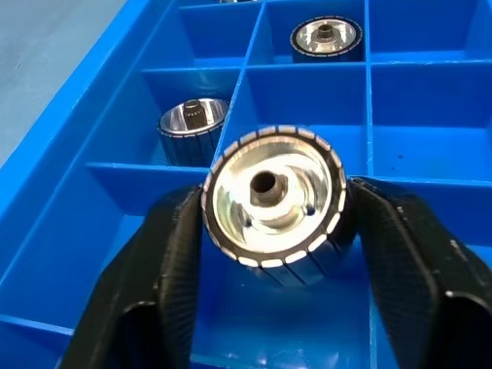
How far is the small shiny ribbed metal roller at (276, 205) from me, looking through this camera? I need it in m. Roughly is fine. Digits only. 0.10
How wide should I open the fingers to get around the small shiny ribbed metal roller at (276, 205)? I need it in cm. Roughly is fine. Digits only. 4
